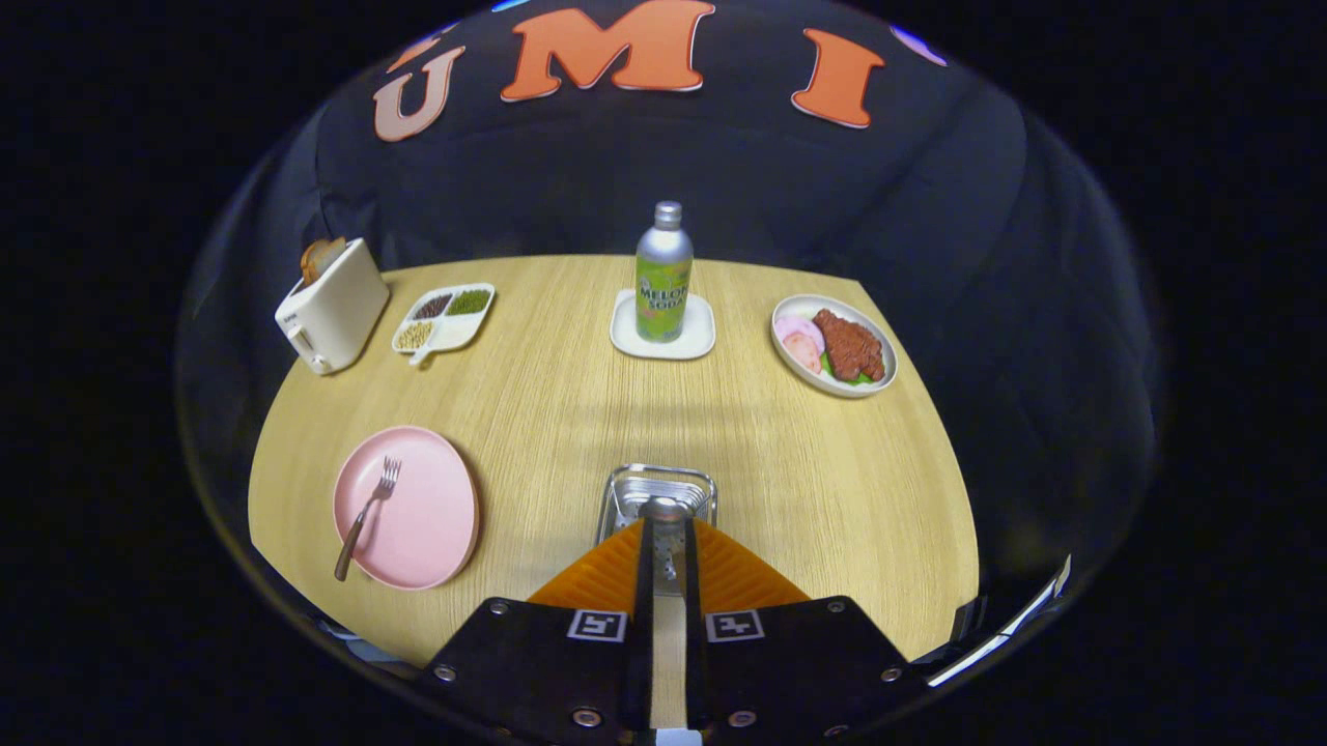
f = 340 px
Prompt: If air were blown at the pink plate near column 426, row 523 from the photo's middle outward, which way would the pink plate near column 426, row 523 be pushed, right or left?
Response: Left

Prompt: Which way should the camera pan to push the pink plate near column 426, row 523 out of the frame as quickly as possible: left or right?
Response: Right

